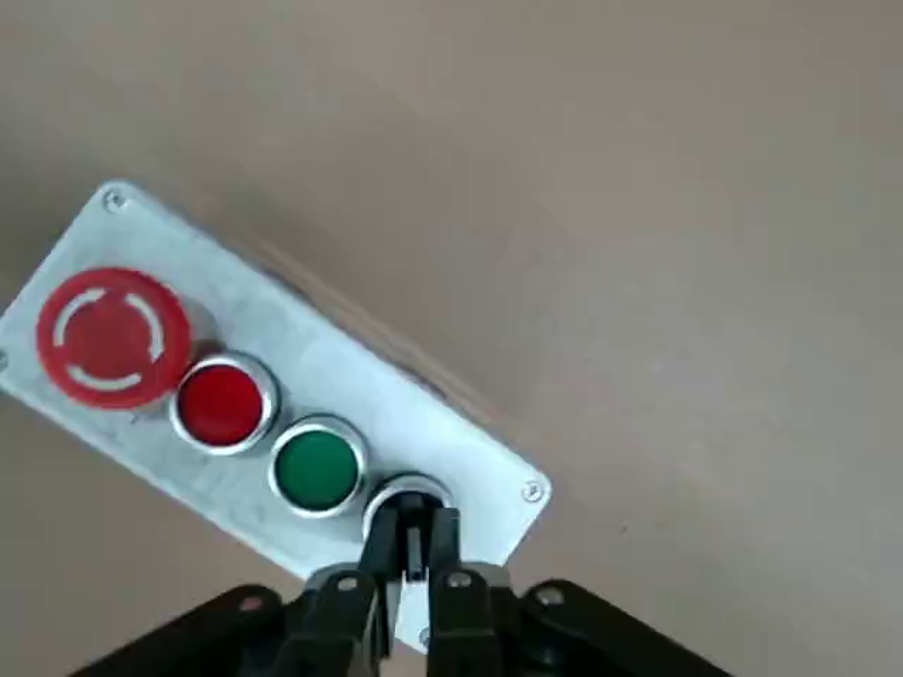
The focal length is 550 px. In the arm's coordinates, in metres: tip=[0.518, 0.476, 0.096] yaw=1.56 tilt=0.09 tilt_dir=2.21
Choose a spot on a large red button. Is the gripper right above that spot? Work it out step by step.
Large red button: pixel (114, 330)
Spot straight below the gripper: (420, 453)
Offset right in the picture ≈ -0.082 m
Offset up in the picture ≈ 0.059 m
Picture right, in the arm's axes = (cos(yaw), sin(yaw)) = (cos(1.56), sin(1.56)) = (0.011, 1.000)
Picture up, in the arm's axes = (-sin(yaw), cos(yaw)) = (-1.000, 0.011)
Move = offset right × picture right + offset up × picture up = -0.082 × (0.011, 1.000) + 0.059 × (-1.000, 0.011) = (-0.060, -0.081) m
Target = tip + move = (0.518, 0.476) + (-0.060, -0.081) = (0.458, 0.395) m
Distance to move = √((-0.060)² + (-0.081)²) = 0.101 m
Lined up (within 0.02 m)? 0.101 ≥ 0.02, so no
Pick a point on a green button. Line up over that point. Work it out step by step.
Green button: pixel (318, 471)
Spot straight below the gripper: (420, 453)
Offset right in the picture ≈ -0.030 m
Offset up in the picture ≈ 0.017 m (as if seen from straight overhead; perspective puts the point's pixel below the landing spot)
Picture right, in the arm's axes = (cos(yaw), sin(yaw)) = (cos(1.56), sin(1.56)) = (0.011, 1.000)
Picture up, in the arm's axes = (-sin(yaw), cos(yaw)) = (-1.000, 0.011)
Move = offset right × picture right + offset up × picture up = -0.030 × (0.011, 1.000) + 0.017 × (-1.000, 0.011) = (-0.017, -0.030) m
Target = tip + move = (0.518, 0.476) + (-0.017, -0.030) = (0.501, 0.446) m
Distance to move = √((-0.017)² + (-0.030)²) = 0.034 m
Lined up before the move (within 0.02 m)? 0.034 ≥ 0.02, so no
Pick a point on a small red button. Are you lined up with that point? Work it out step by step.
Small red button: pixel (220, 402)
Spot straight below the gripper: (420, 453)
Offset right in the picture ≈ -0.057 m
Offset up in the picture ≈ 0.037 m
Picture right, in the arm's axes = (cos(yaw), sin(yaw)) = (cos(1.56), sin(1.56)) = (0.011, 1.000)
Picture up, in the arm's axes = (-sin(yaw), cos(yaw)) = (-1.000, 0.011)
Move = offset right × picture right + offset up × picture up = -0.057 × (0.011, 1.000) + 0.037 × (-1.000, 0.011) = (-0.038, -0.057) m
Target = tip + move = (0.518, 0.476) + (-0.038, -0.057) = (0.480, 0.419) m
Distance to move = √((-0.038)² + (-0.057)²) = 0.069 m
Lined up (within 0.02 m)? 0.069 ≥ 0.02, so no
